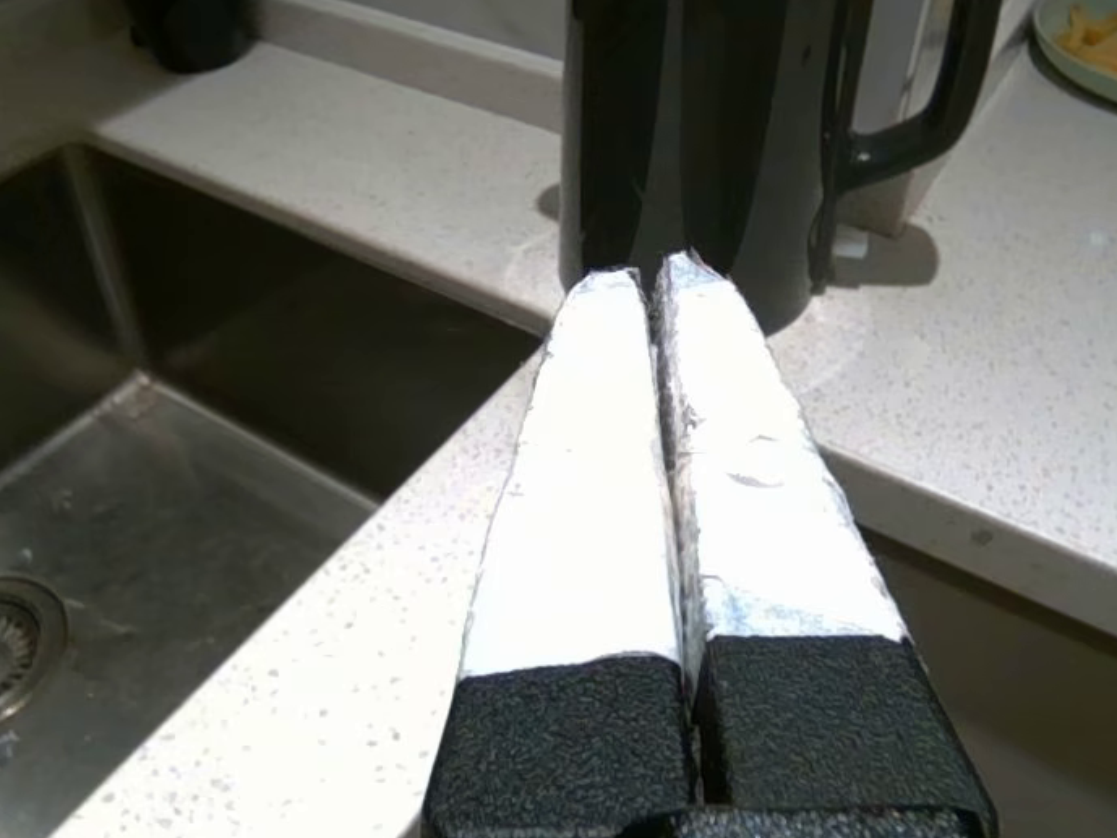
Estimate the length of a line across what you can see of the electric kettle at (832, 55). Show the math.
Physical size: about 19.2 cm
Edges: (562, 71), (991, 46)
Size in the image = sqrt((991 - 562)^2 + (71 - 46)^2) = 430 px
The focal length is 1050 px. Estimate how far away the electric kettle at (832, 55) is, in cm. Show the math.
Distance = focal length * physical size / size in the image = 1050 * 19.2 / 430 = 46.9 cm
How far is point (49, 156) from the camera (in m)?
0.69
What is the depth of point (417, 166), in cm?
66.5
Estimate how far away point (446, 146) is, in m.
0.69
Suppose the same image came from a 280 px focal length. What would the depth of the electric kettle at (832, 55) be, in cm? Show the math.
Distance = focal length * physical size / size in the image = 280 * 19.2 / 430 = 12.5 cm
